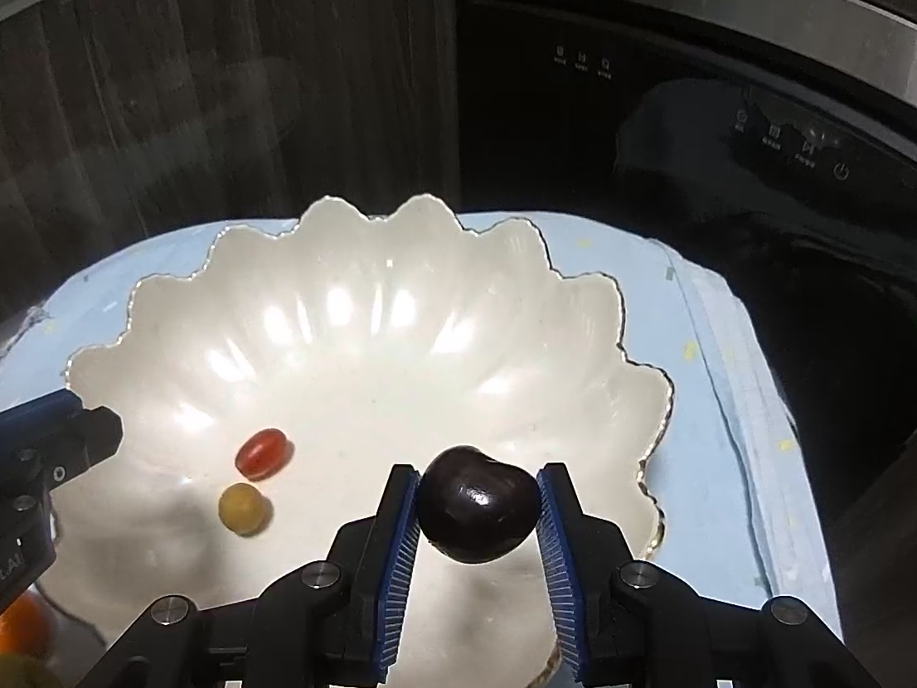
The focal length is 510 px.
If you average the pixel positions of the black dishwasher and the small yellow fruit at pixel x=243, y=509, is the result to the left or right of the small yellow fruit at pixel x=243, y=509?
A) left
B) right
B

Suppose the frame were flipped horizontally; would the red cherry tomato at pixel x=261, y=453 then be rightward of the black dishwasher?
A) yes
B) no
A

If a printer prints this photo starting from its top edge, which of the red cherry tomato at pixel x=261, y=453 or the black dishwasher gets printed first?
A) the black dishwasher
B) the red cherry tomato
A

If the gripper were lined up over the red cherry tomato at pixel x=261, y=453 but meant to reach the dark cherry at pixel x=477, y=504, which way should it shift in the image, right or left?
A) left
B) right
B

